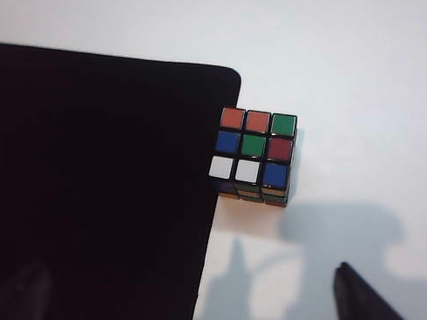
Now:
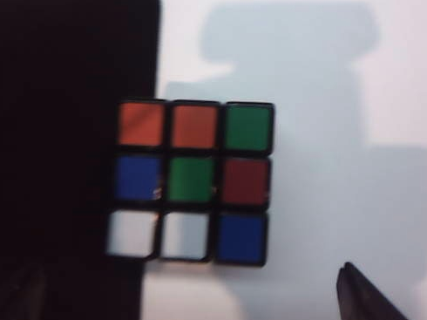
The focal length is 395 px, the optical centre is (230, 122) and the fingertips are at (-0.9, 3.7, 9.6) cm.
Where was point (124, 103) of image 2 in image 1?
[225, 108]
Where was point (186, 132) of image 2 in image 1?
[253, 123]
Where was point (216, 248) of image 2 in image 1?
[262, 179]
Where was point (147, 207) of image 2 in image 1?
[230, 155]
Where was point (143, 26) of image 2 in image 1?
[230, 89]
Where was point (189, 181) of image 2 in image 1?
[251, 146]
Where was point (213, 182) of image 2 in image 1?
[263, 147]
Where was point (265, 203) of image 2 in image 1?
[289, 160]
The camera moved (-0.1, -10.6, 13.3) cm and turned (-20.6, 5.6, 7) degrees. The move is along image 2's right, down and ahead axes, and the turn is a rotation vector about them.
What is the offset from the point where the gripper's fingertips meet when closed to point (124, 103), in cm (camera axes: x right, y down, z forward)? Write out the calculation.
Same point in image 1: (225, 108)
Lens distortion: small
Without the rotation = (225, 108) rotated by (20.6, -5.6, -7) degrees = (173, -40)
Disparity in y = -40 - 103 = -143 px
Pixels from centre = -40 - 122 = -162 px
Depth = (focal length · move down - pixels from centre · move ahead) / disparity = (395 · (-10.6) - (-162) · 13.3) / (-143) = (-4187 - (-2154.6)) / (-143) = -2032.4 / (-143) = 14.2 cm
Right of the camera = (x - centre x) · depth / focal length = (124 - 230) · 14.2 / 395 = -3.8 cm
Down from the camera = (y - centre y) · depth / focal length = (103 - 122) · 14.2 / 395 = -0.7 cm
Offset = (right, down, depth) - fingertips = (-3.8, -0.7, 14.2) - (-0.9, 3.7, 9.6) = (-2.9, -4.4, 4.6) cm
Between the fingers? no
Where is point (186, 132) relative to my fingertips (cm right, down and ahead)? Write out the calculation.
Same point in image 1: (253, 123)
Lens distortion: small
Without the rotation = (253, 123) rotated by (20.6, -5.6, -7) degrees = (205, -26)
Disparity in y = -26 - 132 = -158 px
Pixels from centre = -26 - 122 = -148 px
Depth = (focal length · move down - pixels from centre · move ahead) / disparity = (395 · (-10.6) - (-148) · 13.3) / (-158) = (-4187 - (-1968.4)) / (-158) = -2218.6 / (-158) = 14.0 cm
Right of the camera = (x - centre x) · depth / focal length = (186 - 230) · 14.0 / 395 = -1.6 cm
Down from the camera = (y - centre y) · depth / focal length = (132 - 122) · 14.0 / 395 = 0.4 cm
Offset = (right, down, depth) - fingertips = (-1.6, 0.4, 14.0) - (-0.9, 3.7, 9.6) = (-0.7, -3.3, 4.4) cm
Between the fingers? no
